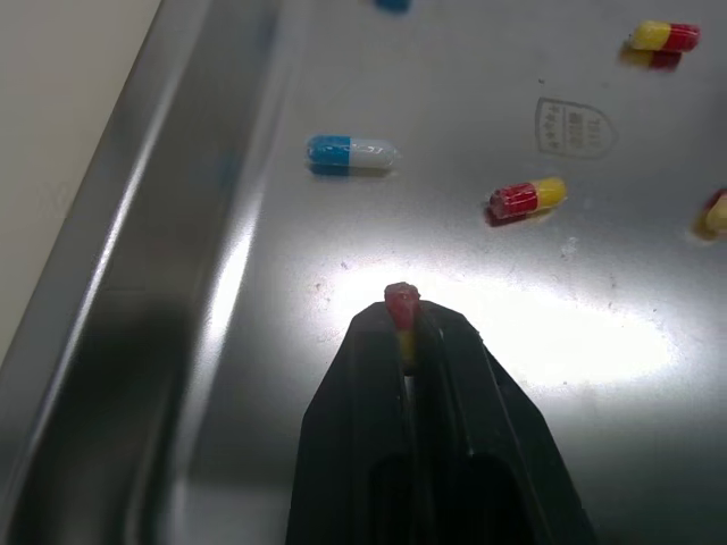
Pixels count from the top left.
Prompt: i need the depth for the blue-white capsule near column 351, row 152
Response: Its depth is about 11.1 cm.

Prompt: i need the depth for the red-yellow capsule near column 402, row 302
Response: Its depth is about 9.4 cm.

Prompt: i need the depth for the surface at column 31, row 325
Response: Its depth is about 7.4 cm.

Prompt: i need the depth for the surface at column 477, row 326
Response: Its depth is about 10.3 cm.

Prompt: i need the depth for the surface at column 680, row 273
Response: Its depth is about 11.0 cm.

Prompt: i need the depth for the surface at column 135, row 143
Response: Its depth is about 8.9 cm.

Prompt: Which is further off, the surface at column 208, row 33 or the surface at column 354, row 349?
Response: Probably the surface at column 208, row 33.

